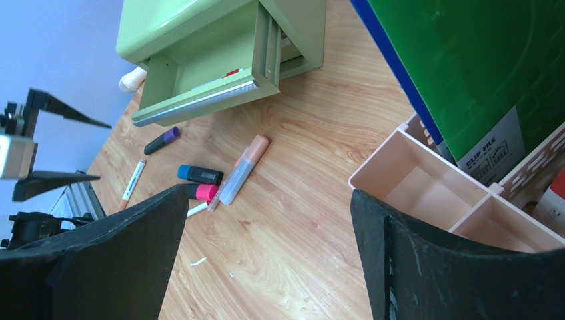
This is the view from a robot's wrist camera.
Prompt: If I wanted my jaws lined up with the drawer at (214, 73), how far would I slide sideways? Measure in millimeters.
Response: 98 millimeters left or so.

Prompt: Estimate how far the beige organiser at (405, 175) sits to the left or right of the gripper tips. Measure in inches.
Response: Estimate: 5.5 inches right.

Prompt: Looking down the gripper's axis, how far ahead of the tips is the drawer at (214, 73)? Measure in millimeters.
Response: That'd be 311 millimeters.

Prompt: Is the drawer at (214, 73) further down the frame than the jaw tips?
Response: No.

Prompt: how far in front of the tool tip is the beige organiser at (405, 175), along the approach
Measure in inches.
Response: That'd be 3.9 inches.

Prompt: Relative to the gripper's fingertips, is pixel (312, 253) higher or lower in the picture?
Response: Pixel (312, 253) is lower in the picture.

